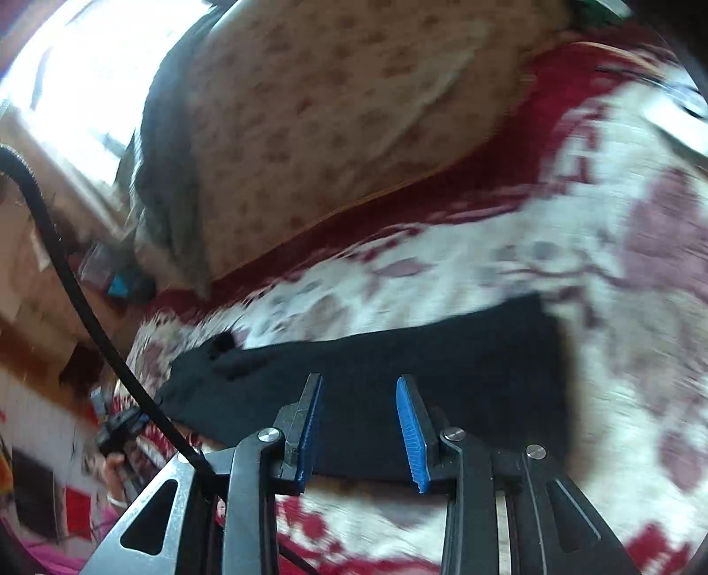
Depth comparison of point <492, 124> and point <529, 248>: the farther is point <492, 124>.
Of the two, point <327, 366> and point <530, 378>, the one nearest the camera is point <530, 378>.
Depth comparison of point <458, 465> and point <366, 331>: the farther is point <366, 331>.
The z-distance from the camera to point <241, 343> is 0.41 m.
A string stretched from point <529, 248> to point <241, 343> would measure 0.40 m.
